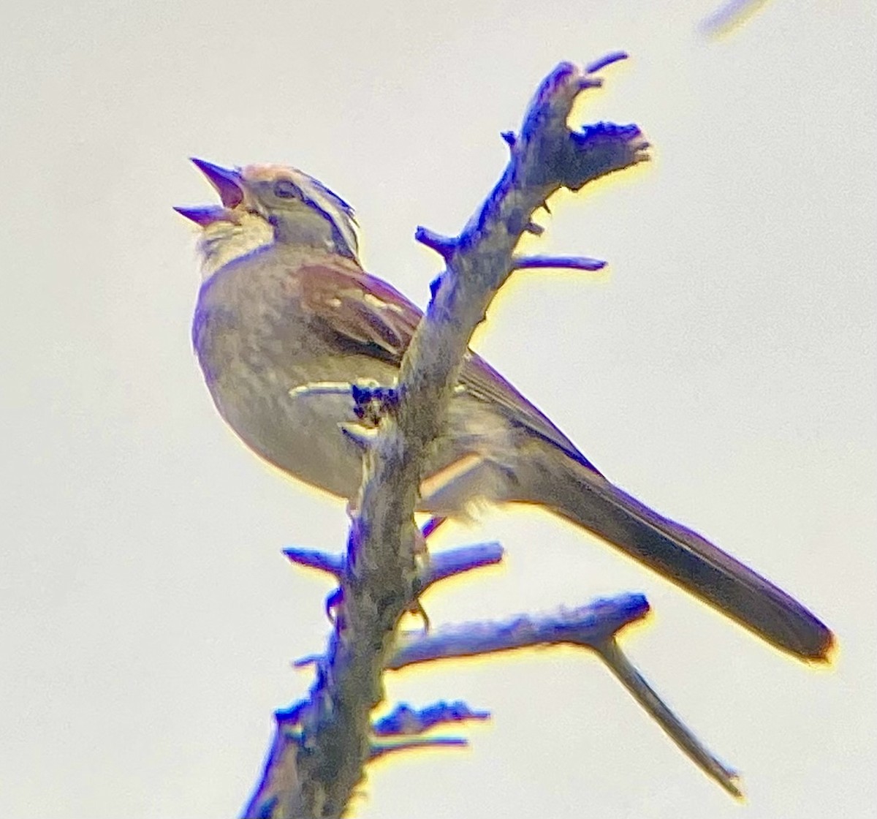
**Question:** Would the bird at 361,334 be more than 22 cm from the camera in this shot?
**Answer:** Yes.

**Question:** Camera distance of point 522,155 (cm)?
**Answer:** Estimated at 29.2 cm.

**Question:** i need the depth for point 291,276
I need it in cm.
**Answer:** Roughly 45.5 cm from the viewpoint.

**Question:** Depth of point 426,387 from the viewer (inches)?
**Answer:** 12.1 in from the camera.

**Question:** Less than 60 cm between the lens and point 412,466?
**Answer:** Yes.

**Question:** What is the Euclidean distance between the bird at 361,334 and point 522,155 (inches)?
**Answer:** It's about 5.5 in.

